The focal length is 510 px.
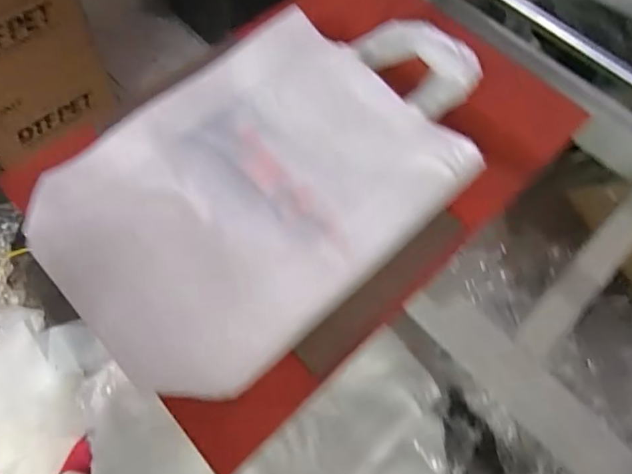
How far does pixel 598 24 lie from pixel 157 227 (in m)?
1.36

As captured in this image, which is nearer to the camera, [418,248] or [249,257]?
[249,257]

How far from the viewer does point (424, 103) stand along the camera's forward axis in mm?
650

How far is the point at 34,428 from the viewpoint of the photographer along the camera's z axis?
1253mm

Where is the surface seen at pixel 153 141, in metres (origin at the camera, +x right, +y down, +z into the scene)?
(-0.180, -0.107, 0.544)

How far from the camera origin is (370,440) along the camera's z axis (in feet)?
2.39

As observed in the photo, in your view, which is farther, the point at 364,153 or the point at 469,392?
the point at 469,392

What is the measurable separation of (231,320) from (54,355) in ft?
3.37

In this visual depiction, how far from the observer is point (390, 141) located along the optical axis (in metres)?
0.59

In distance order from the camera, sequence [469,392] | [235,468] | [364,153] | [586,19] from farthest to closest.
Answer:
[586,19] > [469,392] > [364,153] > [235,468]

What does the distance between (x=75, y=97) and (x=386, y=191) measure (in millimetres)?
1117

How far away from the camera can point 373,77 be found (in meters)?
0.61

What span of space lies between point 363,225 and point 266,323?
144 mm

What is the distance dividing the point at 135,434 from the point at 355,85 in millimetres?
565

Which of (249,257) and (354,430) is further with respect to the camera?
(354,430)

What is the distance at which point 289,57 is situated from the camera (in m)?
0.60

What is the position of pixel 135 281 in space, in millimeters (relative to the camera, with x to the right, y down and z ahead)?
(-172, 40, 481)

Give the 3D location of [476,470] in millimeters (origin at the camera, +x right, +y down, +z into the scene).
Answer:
(294, 428, 1041)

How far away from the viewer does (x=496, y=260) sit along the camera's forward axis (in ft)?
3.44

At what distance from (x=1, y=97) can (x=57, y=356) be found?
0.66m

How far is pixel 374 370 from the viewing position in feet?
2.61

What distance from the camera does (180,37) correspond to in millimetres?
1659

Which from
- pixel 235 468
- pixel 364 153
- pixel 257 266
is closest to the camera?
pixel 235 468
